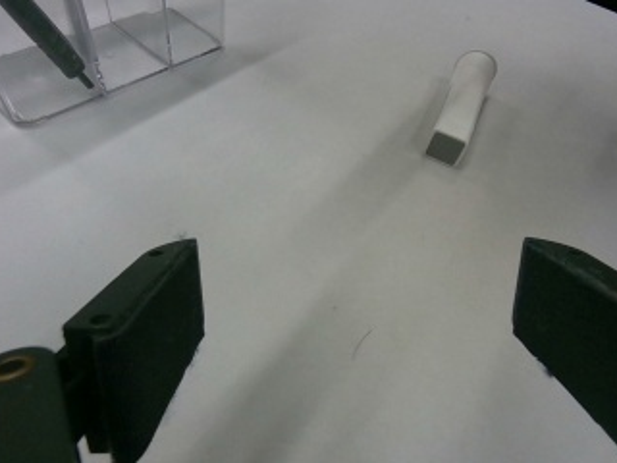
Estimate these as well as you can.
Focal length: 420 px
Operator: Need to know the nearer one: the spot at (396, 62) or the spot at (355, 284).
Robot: spot at (355, 284)
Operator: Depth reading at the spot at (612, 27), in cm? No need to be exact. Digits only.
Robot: 39
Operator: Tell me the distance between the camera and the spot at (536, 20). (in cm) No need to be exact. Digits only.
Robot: 37
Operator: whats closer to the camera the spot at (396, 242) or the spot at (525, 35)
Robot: spot at (396, 242)
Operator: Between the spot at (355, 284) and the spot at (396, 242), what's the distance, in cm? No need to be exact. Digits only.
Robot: 3
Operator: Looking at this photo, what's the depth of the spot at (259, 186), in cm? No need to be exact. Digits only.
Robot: 20
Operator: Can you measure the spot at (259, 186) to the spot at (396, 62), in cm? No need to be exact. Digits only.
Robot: 15
